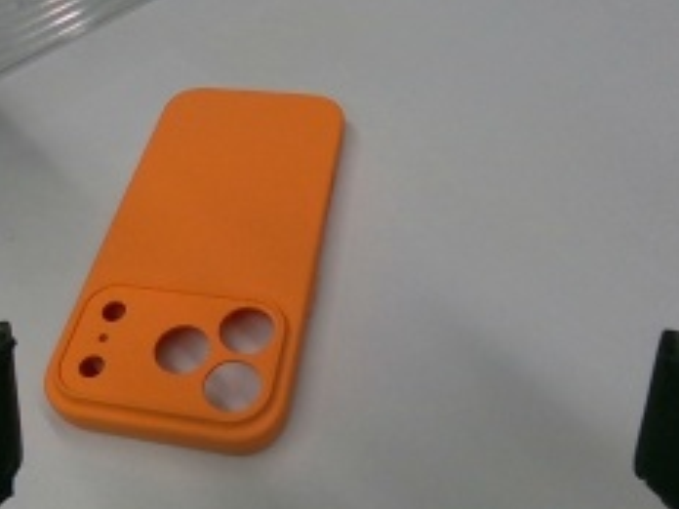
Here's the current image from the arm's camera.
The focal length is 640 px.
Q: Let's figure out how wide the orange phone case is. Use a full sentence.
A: The real-world width of the orange phone case is close to 2.9 in.
